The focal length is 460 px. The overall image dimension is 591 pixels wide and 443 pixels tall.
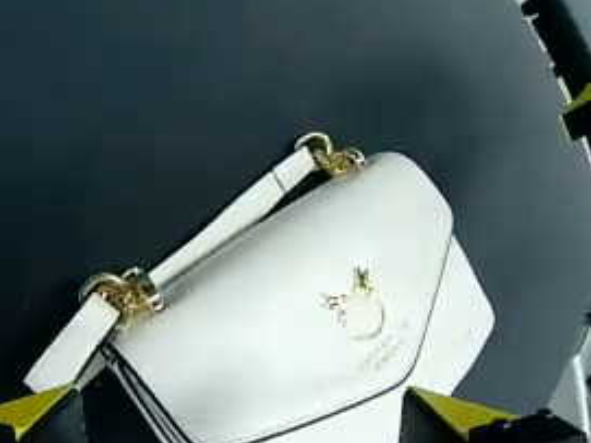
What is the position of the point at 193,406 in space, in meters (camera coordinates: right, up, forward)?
(-0.037, -0.069, 0.159)

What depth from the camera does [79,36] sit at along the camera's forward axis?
0.721 ft

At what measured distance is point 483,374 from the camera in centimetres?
35.4

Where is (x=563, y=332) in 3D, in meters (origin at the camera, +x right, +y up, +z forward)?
(0.314, -0.123, 0.459)

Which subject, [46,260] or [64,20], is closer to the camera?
[46,260]

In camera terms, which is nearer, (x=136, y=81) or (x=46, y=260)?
(x=46, y=260)

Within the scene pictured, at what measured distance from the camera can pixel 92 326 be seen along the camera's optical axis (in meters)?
0.163

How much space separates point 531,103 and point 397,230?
0.405 meters

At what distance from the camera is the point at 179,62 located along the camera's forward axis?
25.2 centimetres

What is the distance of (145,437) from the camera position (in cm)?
19.8

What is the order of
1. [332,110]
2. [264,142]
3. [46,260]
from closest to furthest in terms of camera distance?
[46,260] → [264,142] → [332,110]

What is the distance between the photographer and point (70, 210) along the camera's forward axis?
202 millimetres

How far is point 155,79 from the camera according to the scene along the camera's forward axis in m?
0.241

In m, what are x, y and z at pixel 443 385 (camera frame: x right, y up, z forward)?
(0.085, -0.090, 0.239)

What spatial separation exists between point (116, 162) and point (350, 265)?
0.414 ft

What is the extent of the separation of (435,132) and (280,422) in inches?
11.14

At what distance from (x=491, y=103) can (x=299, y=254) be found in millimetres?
350

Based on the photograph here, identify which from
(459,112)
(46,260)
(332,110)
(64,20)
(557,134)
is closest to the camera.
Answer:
(46,260)

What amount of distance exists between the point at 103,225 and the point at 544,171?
48.9cm

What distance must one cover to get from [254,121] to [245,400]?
0.165m

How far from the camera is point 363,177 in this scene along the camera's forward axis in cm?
24.8

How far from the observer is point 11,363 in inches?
6.73

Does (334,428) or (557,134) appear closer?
(334,428)
